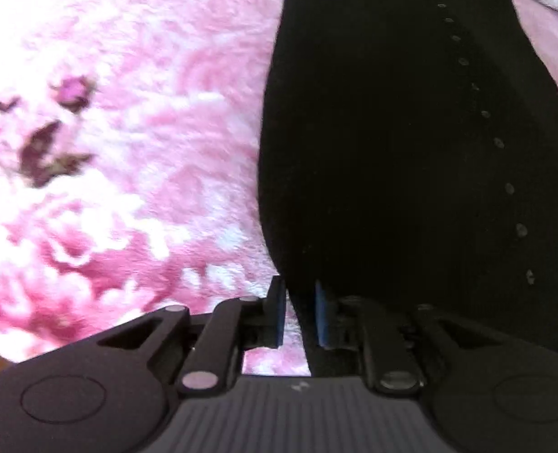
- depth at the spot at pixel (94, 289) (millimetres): 171
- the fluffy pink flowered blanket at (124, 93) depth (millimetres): 231
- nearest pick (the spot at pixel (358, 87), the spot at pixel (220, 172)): spot at pixel (220, 172)
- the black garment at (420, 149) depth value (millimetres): 228
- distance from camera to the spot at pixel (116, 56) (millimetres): 248
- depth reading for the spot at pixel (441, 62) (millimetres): 284
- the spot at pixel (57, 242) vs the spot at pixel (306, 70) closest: spot at pixel (57, 242)
